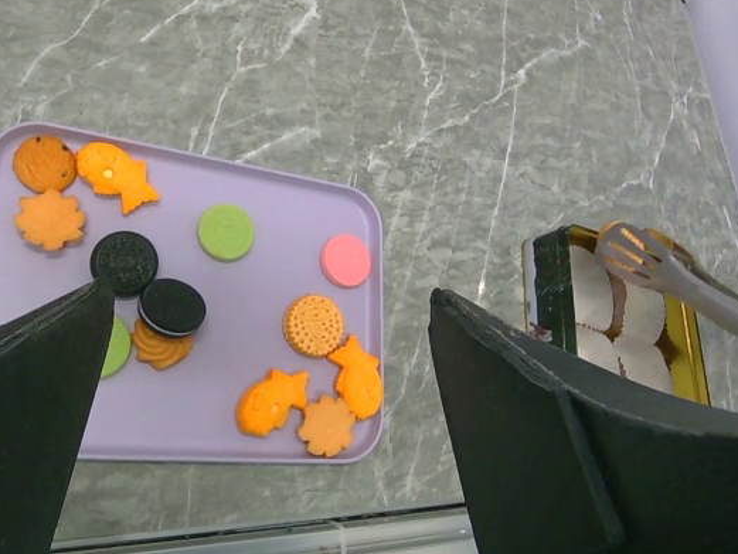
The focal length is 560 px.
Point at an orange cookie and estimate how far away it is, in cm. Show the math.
Location: (43, 160)
Edges: (13, 163), (75, 163)
Apparent span = 75 - 13 = 62 px
Real span ≈ 4.1 cm
Depth = focal length × real span / apparent span = 560 × 4.1 / 62 = 37.0 cm
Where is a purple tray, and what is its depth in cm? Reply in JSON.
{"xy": [172, 415], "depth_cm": 37.7}
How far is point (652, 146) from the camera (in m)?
0.696
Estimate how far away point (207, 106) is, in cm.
46.1
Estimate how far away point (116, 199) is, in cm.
40.4
